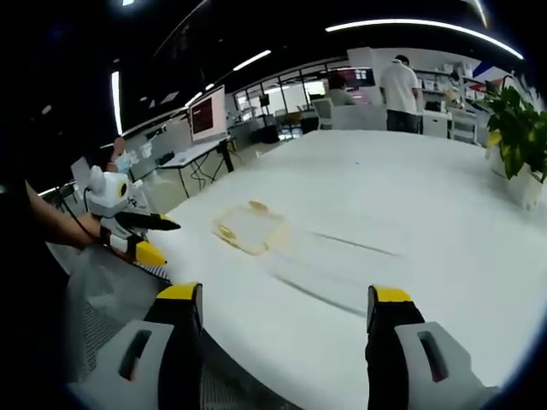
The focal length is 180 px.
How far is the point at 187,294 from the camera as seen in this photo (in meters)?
0.086

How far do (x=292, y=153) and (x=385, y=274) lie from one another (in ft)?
2.310

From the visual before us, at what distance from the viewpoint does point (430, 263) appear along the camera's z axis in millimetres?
194

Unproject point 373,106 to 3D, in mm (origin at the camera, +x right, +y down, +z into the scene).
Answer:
(733, -805, 1131)

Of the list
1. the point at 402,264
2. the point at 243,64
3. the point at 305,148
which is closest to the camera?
the point at 402,264

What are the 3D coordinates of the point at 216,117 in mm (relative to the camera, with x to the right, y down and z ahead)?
(-290, -415, 718)

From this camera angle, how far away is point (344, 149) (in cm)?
71.7

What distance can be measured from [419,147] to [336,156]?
0.410 m

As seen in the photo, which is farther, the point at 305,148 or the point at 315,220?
the point at 305,148

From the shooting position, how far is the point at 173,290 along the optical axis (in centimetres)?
8.7

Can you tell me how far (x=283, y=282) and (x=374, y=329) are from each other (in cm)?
19.5

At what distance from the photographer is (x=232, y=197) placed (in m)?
0.542

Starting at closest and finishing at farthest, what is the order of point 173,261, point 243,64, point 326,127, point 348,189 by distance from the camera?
point 173,261
point 348,189
point 326,127
point 243,64

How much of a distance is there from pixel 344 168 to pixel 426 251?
382 millimetres

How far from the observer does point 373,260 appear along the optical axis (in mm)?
238

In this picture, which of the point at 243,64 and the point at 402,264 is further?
the point at 243,64

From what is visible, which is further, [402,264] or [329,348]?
[402,264]

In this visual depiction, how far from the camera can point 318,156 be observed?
0.692 meters

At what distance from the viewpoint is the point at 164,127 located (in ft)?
15.029

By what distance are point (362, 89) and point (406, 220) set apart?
3.577m

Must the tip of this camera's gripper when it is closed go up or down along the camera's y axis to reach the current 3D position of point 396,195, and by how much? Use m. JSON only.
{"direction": "up", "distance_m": 0.085}

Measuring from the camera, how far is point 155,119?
4.295 meters

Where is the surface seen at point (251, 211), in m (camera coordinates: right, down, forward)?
(-0.070, 0.008, 0.443)

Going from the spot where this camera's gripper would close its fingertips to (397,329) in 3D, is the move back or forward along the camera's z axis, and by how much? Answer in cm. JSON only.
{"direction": "back", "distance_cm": 7.6}

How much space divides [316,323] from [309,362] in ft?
0.173

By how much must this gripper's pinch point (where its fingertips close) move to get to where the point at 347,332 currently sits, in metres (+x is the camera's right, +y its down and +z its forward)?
(0.066, 0.089, 0.035)

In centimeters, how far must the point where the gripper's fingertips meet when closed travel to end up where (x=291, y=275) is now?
13.8
